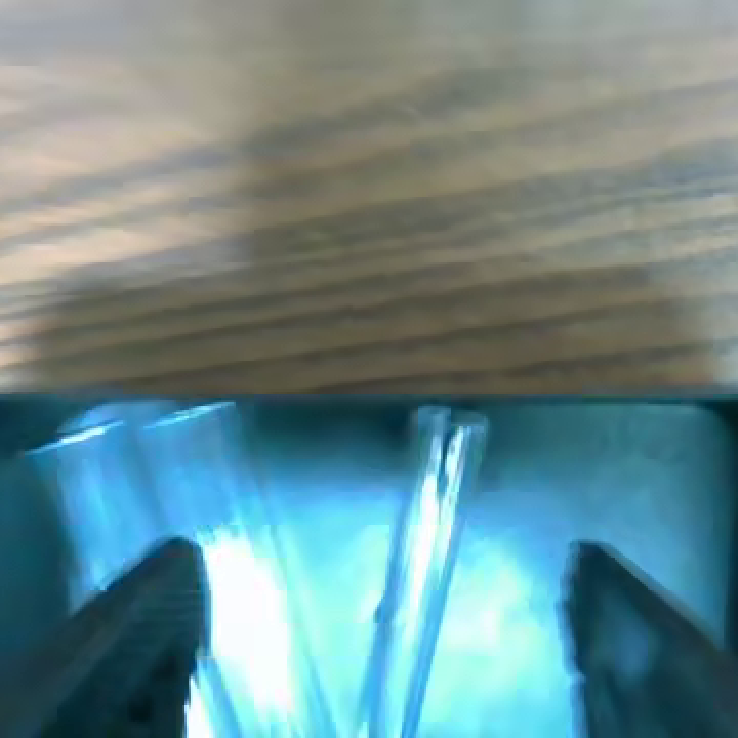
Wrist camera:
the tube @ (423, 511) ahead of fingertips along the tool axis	2.3 inches.
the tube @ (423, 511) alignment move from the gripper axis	Right by 0.3 inches / down by 1.4 inches.
